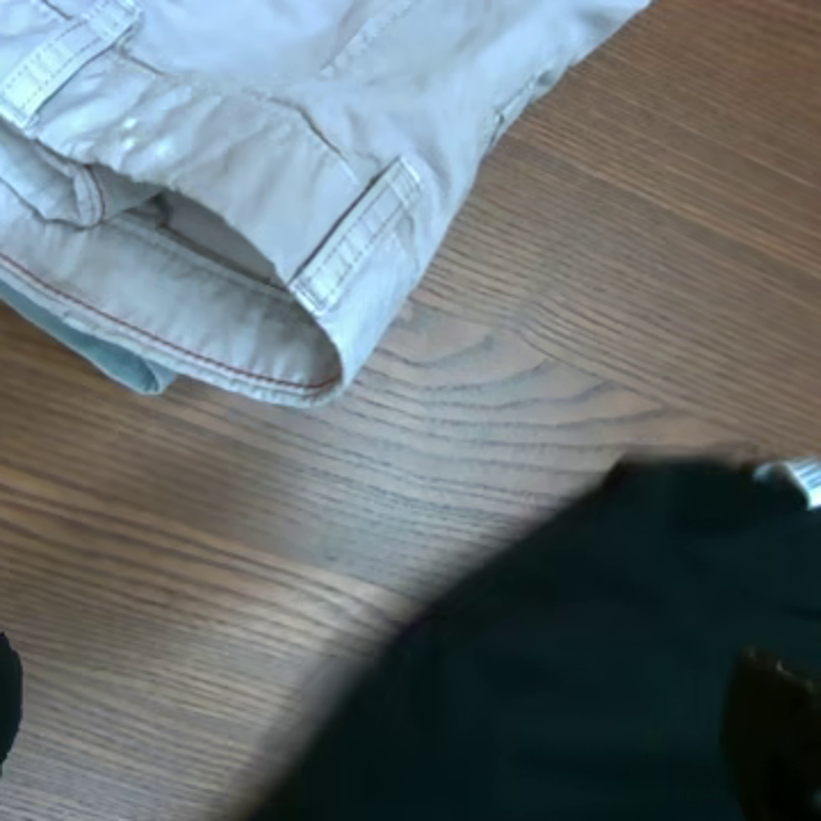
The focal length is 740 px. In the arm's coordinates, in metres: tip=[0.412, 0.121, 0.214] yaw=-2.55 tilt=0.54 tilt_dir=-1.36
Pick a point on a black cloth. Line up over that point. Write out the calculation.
Black cloth: at (534, 710)
Where the gripper would land: (256, 515)
Error right in the picture ≈ 0.125 m
Error up in the picture ≈ -0.089 m
Picture right, in the arm's axes = (cos(yaw), sin(yaw)) = (cos(-2.55), sin(-2.55)) = (-0.830, -0.558)
Picture up, in the arm's axes = (-sin(yaw), cos(yaw)) = (0.558, -0.830)
Move = error right × picture right + error up × picture up = 0.125 × (-0.830, -0.558) + (-0.089) × (0.558, -0.830) = (-0.153, 0.004) m
New position = tip + move = (0.412, 0.121) + (-0.153, 0.004) = (0.259, 0.125) m
Distance to move = √((-0.153)² + 0.004²) = 0.153 m
Already lined up (within 0.02 m)? 0.153 ≥ 0.02, so no
